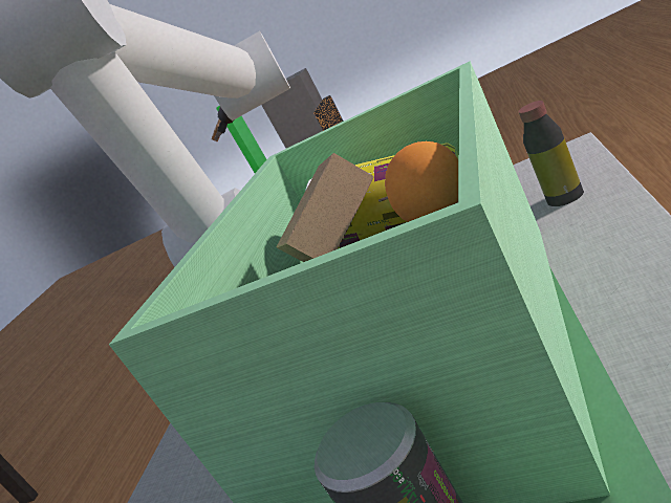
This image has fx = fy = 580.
the bottle at pixel (549, 156) z distance from camera ... 69.7 cm
d(the surface at (429, 309), the bottle at pixel (549, 156)) ... 44.6 cm
estimated depth of the box at pixel (325, 210) ... 48.9 cm
which farther the surface at (491, 376) or the surface at (664, 326) ... the surface at (664, 326)
the surface at (236, 239) distance to camera ... 55.7 cm
camera distance difference the surface at (665, 125) vs the surface at (571, 495) ... 202.3 cm
dist the surface at (491, 376) to the box at pixel (325, 210) ... 20.8 cm
direct distance the surface at (664, 326)–the surface at (571, 495) ... 17.7 cm
